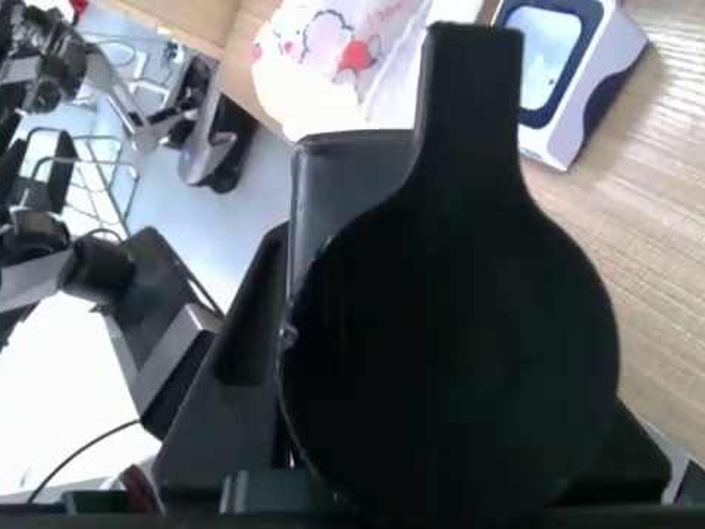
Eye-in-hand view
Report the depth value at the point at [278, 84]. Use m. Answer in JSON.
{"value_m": 0.515}
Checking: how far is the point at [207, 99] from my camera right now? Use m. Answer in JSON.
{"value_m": 2.063}
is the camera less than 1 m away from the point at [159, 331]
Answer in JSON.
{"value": true}
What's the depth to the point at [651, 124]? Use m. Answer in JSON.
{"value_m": 0.356}
